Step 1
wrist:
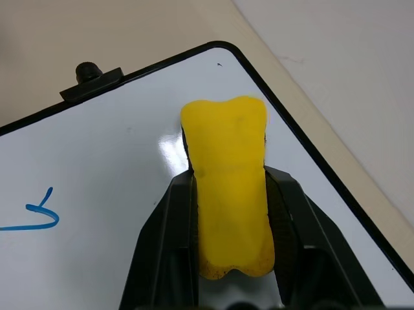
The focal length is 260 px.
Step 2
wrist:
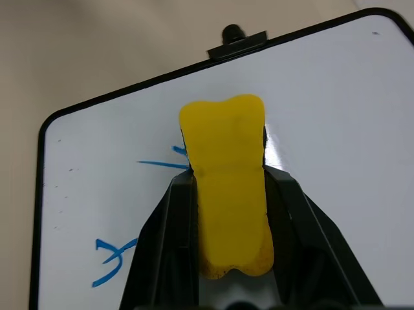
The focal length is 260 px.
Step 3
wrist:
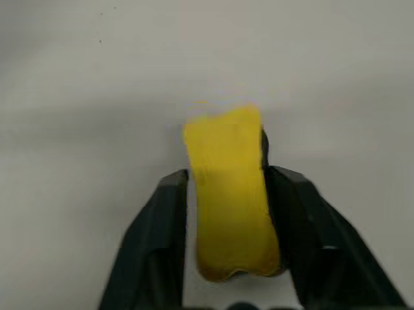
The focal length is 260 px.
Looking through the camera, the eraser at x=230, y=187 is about 88 mm away.
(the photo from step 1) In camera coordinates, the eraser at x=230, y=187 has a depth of 90 mm.
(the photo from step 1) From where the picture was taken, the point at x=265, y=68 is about 146 mm away.
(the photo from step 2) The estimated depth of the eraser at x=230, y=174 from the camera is 90 mm.
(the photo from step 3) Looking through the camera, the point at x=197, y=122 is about 101 mm away.
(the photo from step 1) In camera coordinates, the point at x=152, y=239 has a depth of 66 mm.
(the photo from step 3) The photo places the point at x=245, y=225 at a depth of 82 mm.
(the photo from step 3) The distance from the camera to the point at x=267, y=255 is 79 mm.
